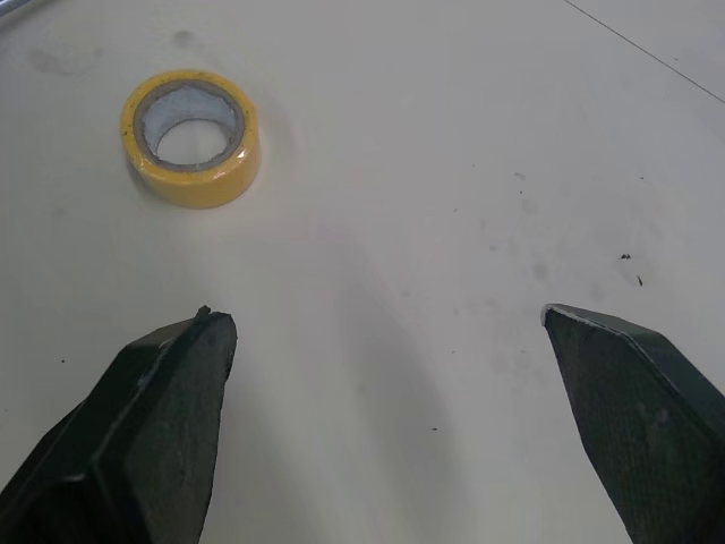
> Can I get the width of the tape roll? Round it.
0.04 metres
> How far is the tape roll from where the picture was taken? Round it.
0.15 metres
